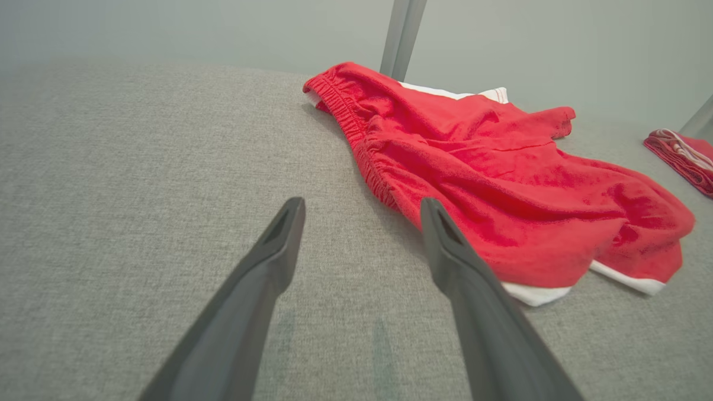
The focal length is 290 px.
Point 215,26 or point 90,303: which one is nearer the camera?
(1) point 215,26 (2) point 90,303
2
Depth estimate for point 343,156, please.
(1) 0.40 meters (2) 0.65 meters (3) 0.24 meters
3
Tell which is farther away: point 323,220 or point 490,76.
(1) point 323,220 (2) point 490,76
2
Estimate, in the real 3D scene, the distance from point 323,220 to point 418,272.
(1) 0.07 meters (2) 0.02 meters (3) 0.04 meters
1
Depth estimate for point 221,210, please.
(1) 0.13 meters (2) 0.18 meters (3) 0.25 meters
2
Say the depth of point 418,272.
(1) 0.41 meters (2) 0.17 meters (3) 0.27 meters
2
